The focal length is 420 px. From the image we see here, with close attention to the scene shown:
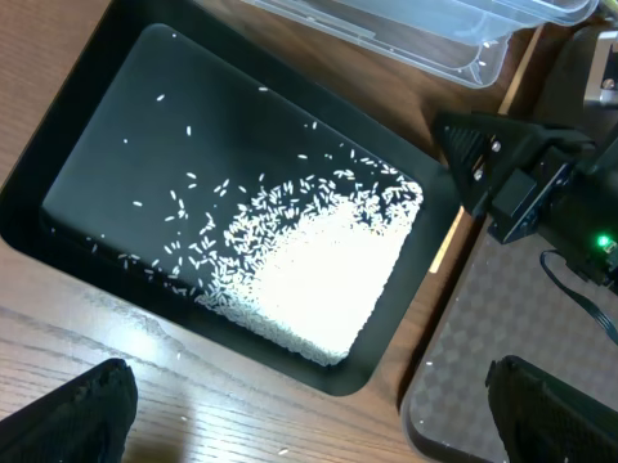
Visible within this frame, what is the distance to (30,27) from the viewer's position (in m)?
0.280

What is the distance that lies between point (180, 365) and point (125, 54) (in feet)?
0.754

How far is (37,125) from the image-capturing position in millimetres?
284

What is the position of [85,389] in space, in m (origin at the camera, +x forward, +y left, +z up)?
(0.080, 0.043, -0.031)

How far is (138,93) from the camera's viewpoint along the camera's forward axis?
297 mm

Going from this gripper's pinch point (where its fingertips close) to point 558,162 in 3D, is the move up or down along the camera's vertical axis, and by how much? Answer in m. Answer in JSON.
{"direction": "up", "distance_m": 0.074}

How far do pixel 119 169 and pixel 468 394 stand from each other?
342 millimetres

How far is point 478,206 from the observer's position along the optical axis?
0.276m

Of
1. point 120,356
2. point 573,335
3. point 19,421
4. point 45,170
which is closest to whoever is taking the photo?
point 19,421

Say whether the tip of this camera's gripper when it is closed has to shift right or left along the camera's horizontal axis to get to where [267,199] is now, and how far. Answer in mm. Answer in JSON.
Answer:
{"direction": "left", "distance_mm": 31}

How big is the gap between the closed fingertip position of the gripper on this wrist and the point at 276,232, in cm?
23.2

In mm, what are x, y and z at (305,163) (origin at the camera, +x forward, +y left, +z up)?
(325, 2, 52)

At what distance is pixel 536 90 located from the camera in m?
0.365

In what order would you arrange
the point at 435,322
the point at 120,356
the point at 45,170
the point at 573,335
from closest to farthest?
the point at 45,170
the point at 120,356
the point at 435,322
the point at 573,335

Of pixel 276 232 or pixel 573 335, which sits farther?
pixel 573 335

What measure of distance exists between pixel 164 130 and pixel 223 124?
43 millimetres

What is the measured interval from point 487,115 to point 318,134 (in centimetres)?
12.1

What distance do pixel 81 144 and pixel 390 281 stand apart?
0.255 metres

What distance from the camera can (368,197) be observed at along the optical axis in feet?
1.109

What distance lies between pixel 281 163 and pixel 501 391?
0.258 meters

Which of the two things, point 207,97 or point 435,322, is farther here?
point 435,322

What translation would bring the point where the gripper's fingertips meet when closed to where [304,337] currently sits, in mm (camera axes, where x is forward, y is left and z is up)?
(239, 3, -51)

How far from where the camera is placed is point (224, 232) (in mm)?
316

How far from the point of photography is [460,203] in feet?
1.162

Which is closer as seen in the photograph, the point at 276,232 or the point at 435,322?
the point at 276,232

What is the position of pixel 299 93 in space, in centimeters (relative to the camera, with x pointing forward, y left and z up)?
(31.9, 0.7, 10.6)

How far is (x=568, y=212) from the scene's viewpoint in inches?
9.71
